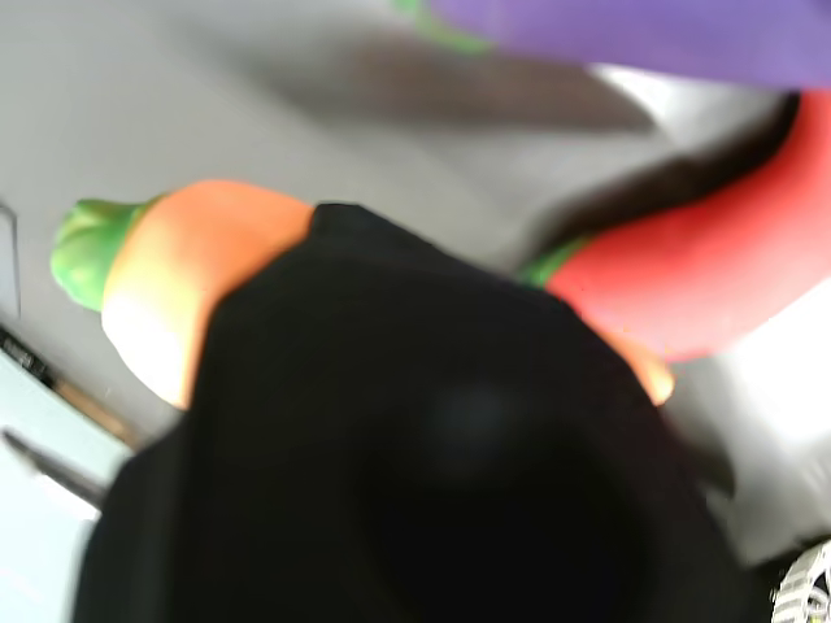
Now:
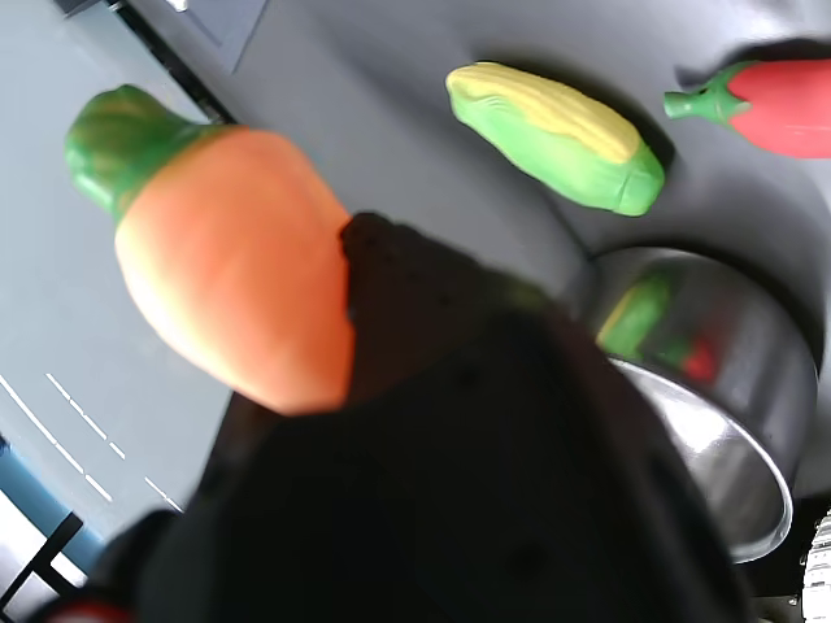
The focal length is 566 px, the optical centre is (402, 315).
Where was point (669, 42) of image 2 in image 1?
[443, 231]
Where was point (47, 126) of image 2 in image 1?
out of view
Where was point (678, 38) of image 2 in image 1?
[454, 223]
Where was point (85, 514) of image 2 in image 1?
out of view
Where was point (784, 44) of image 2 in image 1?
[621, 187]
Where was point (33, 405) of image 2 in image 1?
out of view
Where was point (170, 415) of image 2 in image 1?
out of view
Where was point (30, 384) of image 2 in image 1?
out of view
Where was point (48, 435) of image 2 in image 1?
out of view
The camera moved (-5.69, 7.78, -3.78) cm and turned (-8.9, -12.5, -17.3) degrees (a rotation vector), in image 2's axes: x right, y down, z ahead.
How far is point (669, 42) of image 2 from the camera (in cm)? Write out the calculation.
Match in image 1: (443, 231)
Lens distortion: too large to triangulate
Depth ≈ 19.2 cm
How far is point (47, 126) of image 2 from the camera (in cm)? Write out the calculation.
Match in image 1: out of view, so can't triangulate
Depth ≈ 38.3 cm
